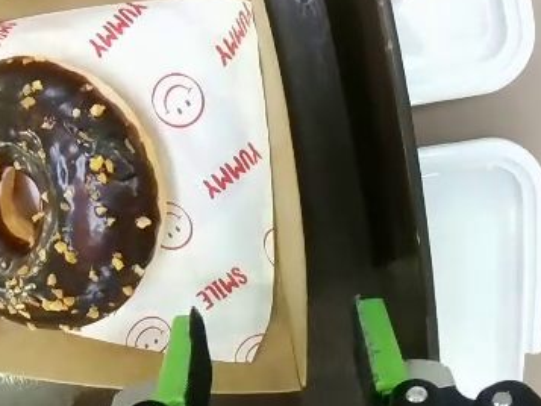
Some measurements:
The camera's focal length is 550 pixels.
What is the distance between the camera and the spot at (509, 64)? 13.7 inches.
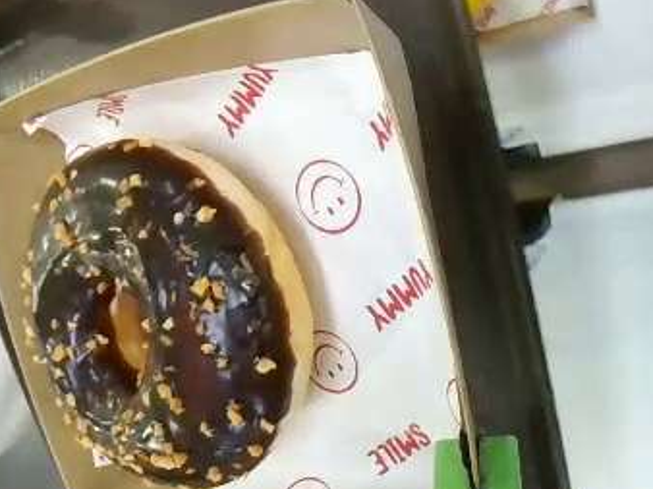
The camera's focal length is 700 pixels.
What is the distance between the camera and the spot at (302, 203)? 7.4 inches.
